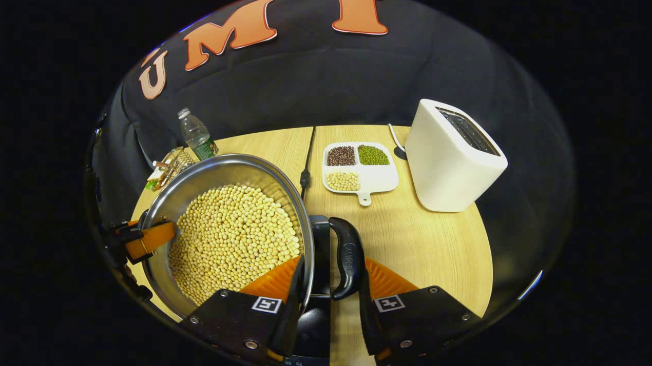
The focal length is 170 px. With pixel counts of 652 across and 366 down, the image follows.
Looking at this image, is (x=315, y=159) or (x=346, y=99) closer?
(x=315, y=159)

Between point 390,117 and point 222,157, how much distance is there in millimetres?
521

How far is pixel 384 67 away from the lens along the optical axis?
34.1cm

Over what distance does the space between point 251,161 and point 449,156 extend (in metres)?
0.243

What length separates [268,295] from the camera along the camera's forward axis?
0.074 metres

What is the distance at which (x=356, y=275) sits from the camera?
0.343 feet

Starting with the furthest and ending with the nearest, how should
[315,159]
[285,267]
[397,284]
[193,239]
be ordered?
[315,159]
[193,239]
[285,267]
[397,284]

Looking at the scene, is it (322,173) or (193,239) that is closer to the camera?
(193,239)

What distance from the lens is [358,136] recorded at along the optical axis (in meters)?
0.355

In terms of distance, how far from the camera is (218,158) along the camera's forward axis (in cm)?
18.5

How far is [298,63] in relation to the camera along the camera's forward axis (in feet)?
1.098

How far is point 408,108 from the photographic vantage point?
46.1 cm

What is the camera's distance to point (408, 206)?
24.2 centimetres

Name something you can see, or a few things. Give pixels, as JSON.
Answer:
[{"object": "black cord", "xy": [306, 162]}, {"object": "white toaster", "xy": [454, 162]}, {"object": "induction cooktop", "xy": [317, 326]}]

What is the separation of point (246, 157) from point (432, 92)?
1.954 ft

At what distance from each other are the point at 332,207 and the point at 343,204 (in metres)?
0.018

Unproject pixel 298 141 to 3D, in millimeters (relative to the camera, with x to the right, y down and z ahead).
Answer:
(-63, -109, 362)

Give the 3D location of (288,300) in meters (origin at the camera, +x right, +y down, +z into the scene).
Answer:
(-0.022, 0.078, 0.070)
